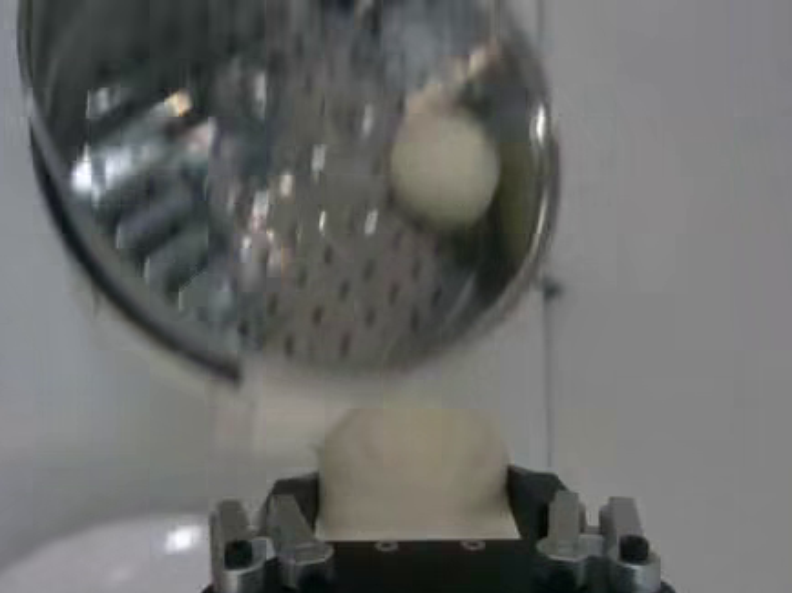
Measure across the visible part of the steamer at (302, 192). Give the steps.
Physical span ≈ 28.7 cm
Edges: (42, 192), (559, 192)
Span in pixels = 559 - 42 = 517 px
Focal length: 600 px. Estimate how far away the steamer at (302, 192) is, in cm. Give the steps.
Depth = focal length × physical span / span in pixels = 600 × 28.7 / 517 = 33.3 cm
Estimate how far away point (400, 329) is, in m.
0.383
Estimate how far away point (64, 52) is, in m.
0.319
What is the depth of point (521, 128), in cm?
39.1
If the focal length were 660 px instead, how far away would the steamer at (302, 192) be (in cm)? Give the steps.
Depth = focal length × physical span / span in pixels = 660 × 28.7 / 517 = 36.6 cm
